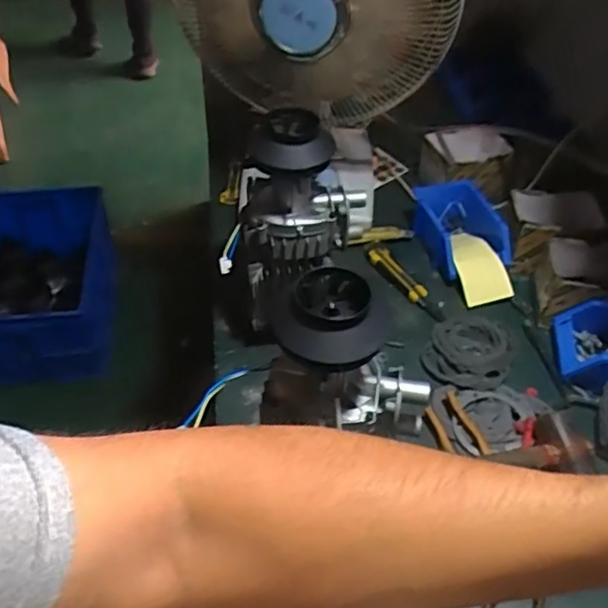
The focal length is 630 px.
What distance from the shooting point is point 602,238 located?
1.001 meters

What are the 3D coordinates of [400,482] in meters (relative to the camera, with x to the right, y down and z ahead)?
(0.042, 0.078, 0.277)

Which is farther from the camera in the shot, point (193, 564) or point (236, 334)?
point (236, 334)

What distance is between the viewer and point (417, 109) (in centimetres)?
139.2

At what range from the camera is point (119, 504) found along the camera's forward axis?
0.234 m

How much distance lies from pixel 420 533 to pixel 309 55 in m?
0.784

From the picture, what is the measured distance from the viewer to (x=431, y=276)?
3.499ft

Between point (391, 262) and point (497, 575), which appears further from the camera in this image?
point (391, 262)

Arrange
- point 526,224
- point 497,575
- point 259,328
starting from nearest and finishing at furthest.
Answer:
point 497,575 → point 259,328 → point 526,224

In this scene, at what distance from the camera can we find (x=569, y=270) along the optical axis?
3.327 feet

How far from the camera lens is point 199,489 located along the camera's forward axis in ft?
0.831

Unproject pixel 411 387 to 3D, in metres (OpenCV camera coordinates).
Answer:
(0.106, 0.082, 0.624)

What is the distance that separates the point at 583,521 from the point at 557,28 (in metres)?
1.277

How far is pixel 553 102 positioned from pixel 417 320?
2.160 feet

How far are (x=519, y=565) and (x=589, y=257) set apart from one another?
0.840 meters

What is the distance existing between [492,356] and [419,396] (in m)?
0.352

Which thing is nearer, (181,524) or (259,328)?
(181,524)

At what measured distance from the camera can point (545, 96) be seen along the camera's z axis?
134.2 centimetres

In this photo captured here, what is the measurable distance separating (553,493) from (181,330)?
1362 millimetres

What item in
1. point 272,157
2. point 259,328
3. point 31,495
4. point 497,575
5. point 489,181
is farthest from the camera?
point 489,181

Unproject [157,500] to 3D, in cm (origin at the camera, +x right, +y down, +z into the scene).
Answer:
(-5.7, 7.6, 24.5)

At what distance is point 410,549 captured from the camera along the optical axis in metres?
0.269

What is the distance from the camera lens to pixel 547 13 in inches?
51.22
